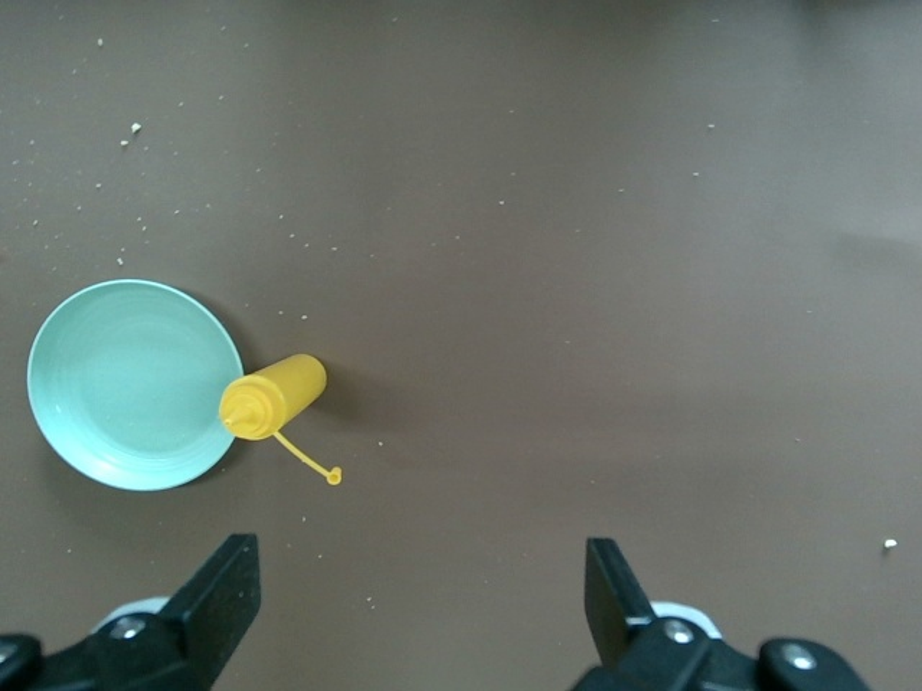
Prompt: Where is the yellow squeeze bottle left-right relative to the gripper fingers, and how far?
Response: left 0.127 m

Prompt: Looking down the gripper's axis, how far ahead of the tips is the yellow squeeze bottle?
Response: ~0.226 m

